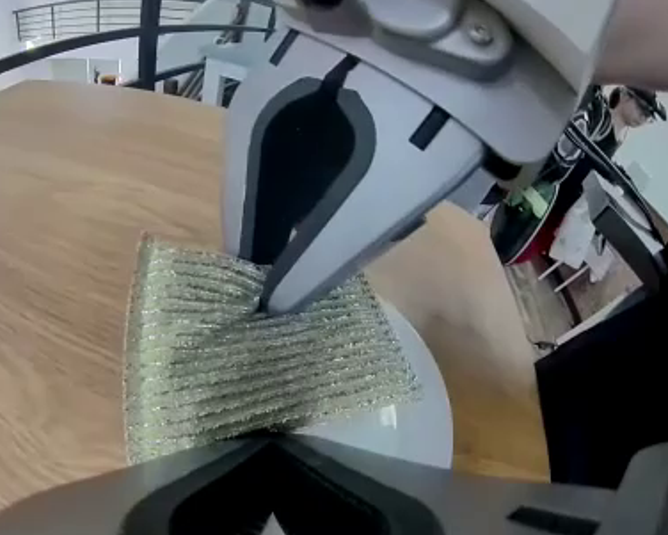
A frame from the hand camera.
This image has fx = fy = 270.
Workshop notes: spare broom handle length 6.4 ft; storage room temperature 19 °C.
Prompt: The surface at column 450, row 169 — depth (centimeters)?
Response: I'd estimate 7.7 cm.

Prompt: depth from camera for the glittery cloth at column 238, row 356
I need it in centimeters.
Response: Looks like 9.5 cm.

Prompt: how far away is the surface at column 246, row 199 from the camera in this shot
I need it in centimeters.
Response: Close to 11.2 cm.

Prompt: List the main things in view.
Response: Gripper jaws, sparkly ribbed pad, white plate, wooden table, railing, person

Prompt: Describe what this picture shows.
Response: A grey and white gripper pinches a sparkly, ribbed, pale green pad over a white plate on a wooden table, with a railing and a person in the background.

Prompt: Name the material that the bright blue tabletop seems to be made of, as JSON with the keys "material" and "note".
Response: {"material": "wood", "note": "The tabletop is light brown, not bright blue."}

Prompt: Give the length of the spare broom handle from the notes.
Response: 6.4 ft

